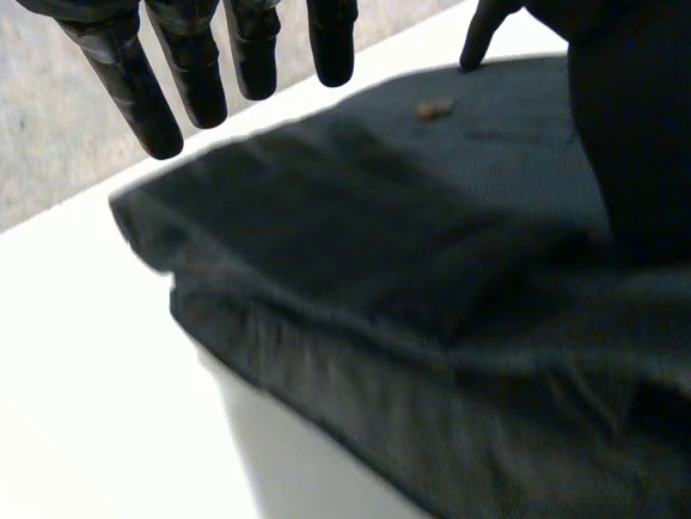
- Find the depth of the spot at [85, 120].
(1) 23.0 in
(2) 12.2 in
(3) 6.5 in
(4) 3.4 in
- (1) 23.0 in
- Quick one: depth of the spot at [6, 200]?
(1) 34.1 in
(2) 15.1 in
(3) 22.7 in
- (3) 22.7 in
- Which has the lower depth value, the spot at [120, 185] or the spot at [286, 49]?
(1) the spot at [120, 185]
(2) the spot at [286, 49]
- (1) the spot at [120, 185]
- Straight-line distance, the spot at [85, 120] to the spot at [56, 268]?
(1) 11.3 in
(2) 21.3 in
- (1) 11.3 in
